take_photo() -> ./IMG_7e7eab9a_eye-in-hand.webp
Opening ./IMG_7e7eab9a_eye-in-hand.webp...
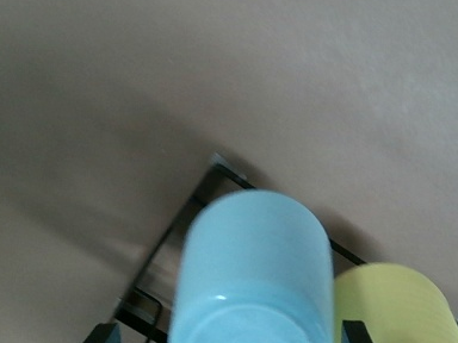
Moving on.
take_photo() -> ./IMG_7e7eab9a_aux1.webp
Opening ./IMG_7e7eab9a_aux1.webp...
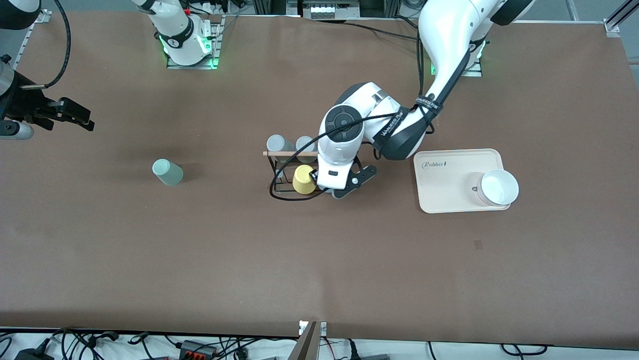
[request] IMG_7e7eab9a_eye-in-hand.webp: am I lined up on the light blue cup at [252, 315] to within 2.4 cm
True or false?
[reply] True
